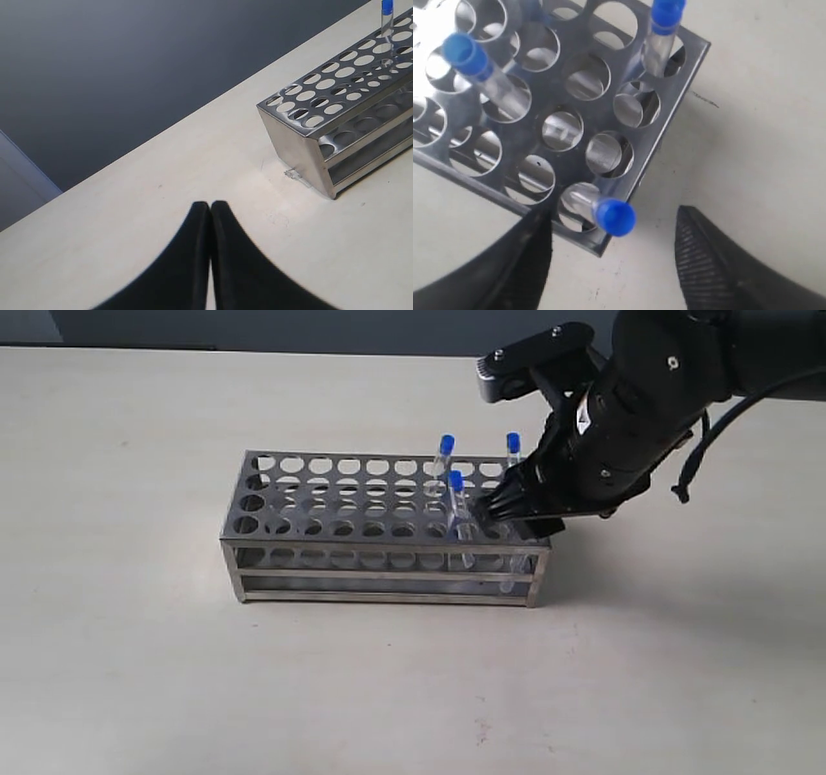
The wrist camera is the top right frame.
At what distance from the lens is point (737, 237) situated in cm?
24.4

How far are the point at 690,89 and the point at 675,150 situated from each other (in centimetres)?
4.7

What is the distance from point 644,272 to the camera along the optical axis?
235mm

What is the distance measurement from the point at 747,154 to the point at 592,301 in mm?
154

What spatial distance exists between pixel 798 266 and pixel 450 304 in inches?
10.05

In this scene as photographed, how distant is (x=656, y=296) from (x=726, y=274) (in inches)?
6.88

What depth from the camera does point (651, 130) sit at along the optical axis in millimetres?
146

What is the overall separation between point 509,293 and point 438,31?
11.8 centimetres

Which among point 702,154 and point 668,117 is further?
point 702,154

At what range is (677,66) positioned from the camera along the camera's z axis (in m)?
0.152

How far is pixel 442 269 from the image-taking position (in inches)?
8.64

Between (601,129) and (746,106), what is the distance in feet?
0.480

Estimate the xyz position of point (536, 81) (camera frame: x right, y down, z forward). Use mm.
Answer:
(-37, -32, 143)

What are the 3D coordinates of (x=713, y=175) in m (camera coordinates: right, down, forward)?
(0.069, 0.016, 0.242)

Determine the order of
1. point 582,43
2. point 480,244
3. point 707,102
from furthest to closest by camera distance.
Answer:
point 707,102
point 480,244
point 582,43

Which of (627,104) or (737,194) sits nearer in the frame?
(627,104)

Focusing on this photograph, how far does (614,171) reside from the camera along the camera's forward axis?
152 mm

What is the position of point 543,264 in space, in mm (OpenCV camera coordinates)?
(-25, 36, 108)

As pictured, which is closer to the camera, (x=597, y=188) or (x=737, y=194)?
(x=597, y=188)

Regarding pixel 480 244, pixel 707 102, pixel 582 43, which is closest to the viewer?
pixel 582 43

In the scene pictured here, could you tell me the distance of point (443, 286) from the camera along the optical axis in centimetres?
6.8

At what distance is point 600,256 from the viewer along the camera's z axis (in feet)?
0.478

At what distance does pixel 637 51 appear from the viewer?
0.146 meters
